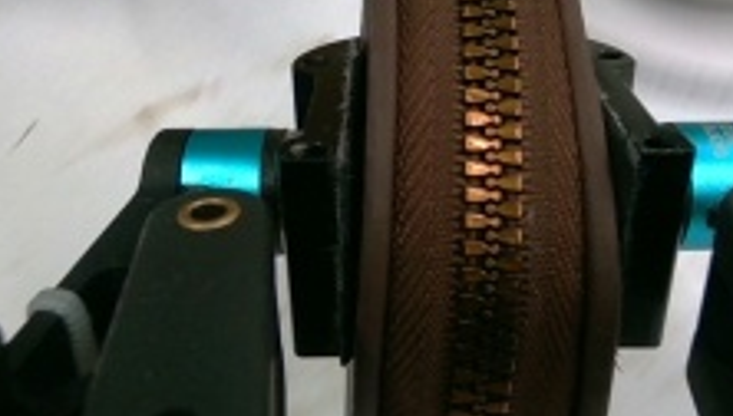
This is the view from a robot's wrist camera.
How far away does point (589, 275) sit from the point where this was shot, in metres?

0.079

From the camera's point of view, is point (500, 391) more than 0.1 metres away? (yes/no)

No

I need to know if point (186, 44) is closer than 0.4 metres to the camera. (yes/no)

Yes

Checking: how far is point (609, 203) from point (500, 391), in metres?

0.024

